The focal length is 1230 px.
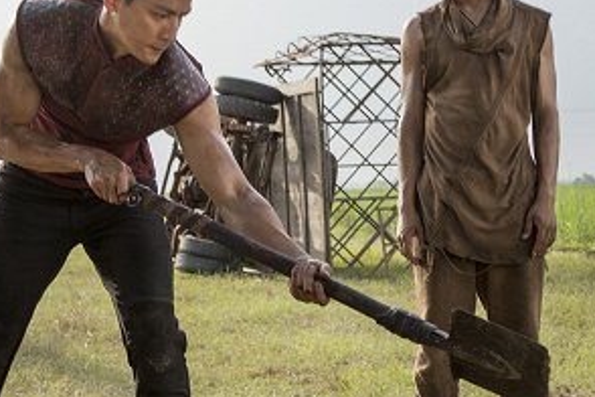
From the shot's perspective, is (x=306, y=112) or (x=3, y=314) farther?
(x=306, y=112)

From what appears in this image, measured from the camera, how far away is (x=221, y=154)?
3.65 meters

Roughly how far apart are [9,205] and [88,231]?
23 cm

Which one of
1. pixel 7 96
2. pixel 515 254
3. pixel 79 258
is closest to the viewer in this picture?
pixel 7 96

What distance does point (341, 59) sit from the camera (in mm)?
13178

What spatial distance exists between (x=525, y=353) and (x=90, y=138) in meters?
1.42

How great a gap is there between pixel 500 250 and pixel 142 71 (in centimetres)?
148

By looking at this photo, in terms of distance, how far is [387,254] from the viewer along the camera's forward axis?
13.7 metres

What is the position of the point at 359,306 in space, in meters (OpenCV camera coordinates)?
(0.17, 0.30, 3.40)

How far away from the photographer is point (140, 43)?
3.32 m

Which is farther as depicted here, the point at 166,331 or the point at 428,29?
the point at 428,29

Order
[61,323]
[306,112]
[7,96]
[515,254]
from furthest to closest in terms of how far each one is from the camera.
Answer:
[306,112], [61,323], [515,254], [7,96]

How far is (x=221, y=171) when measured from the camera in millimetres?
3637

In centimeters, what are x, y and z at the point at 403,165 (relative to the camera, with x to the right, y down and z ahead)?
(38, -12, 433)

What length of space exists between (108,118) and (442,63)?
1294 millimetres

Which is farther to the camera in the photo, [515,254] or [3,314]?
[515,254]

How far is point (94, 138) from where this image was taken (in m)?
3.53

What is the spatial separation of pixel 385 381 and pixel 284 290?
5.07m

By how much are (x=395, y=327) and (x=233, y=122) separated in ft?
32.6

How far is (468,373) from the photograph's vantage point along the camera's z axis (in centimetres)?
375

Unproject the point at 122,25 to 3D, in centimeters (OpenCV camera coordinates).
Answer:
(-47, -46, 330)

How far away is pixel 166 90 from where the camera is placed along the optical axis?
3.48m

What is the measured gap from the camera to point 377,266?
44.9ft
